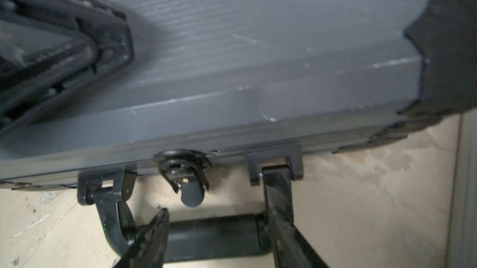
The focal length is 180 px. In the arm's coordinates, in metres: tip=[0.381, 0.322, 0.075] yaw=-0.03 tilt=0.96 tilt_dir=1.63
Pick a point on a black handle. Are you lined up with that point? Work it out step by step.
Black handle: at (210, 237)
Going straight down, the gripper lands at: (228, 221)
Gap right in the picture ≈ -0.014 m
Gap up in the picture ≈ -0.009 m
Picture right, in the arm's axes = (cos(yaw), sin(yaw)) = (cos(-0.03), sin(-0.03)) = (1.000, -0.030)
Picture up, in the arm's axes = (-sin(yaw), cos(yaw)) = (0.030, 1.000)
Move = gap right × picture right + gap up × picture up = -0.014 × (1.000, -0.030) + (-0.009) × (0.030, 1.000) = (-0.014, -0.009) m
New position = tip + move = (0.381, 0.322) + (-0.014, -0.009) = (0.367, 0.313) m
Distance to move = √((-0.014)² + (-0.009)²) = 0.017 m
Lined up (within 0.02 m)? 0.017 < 0.02, so yes
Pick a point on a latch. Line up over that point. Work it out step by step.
Latch: at (186, 179)
Going straight down, the gripper lands at: (228, 221)
Gap right in the picture ≈ -0.025 m
Gap up in the picture ≈ 0.023 m
Picture right, in the arm's axes = (cos(yaw), sin(yaw)) = (cos(-0.03), sin(-0.03)) = (1.000, -0.030)
Picture up, in the arm's axes = (-sin(yaw), cos(yaw)) = (0.030, 1.000)
Move = gap right × picture right + gap up × picture up = -0.025 × (1.000, -0.030) + 0.023 × (0.030, 1.000) = (-0.024, 0.024) m
New position = tip + move = (0.381, 0.322) + (-0.024, 0.024) = (0.357, 0.346) m
Distance to move = √((-0.024)² + 0.024²) = 0.034 m
Lined up before moving (within 0.02 m)? 0.034 ≥ 0.02, so no
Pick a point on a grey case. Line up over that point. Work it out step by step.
Grey case: at (244, 30)
Going straight down, the gripper lands at: (228, 221)
Gap right in the picture ≈ 0.018 m
Gap up in the picture ≈ 0.073 m
Picture right, in the arm's axes = (cos(yaw), sin(yaw)) = (cos(-0.03), sin(-0.03)) = (1.000, -0.030)
Picture up, in the arm's axes = (-sin(yaw), cos(yaw)) = (0.030, 1.000)
Move = gap right × picture right + gap up × picture up = 0.018 × (1.000, -0.030) + 0.073 × (0.030, 1.000) = (0.020, 0.072) m
New position = tip + move = (0.381, 0.322) + (0.020, 0.072) = (0.401, 0.394) m
Distance to move = √(0.020² + 0.072²) = 0.075 m
Lined up before moving (within 0.02 m)? 0.075 ≥ 0.02, so no
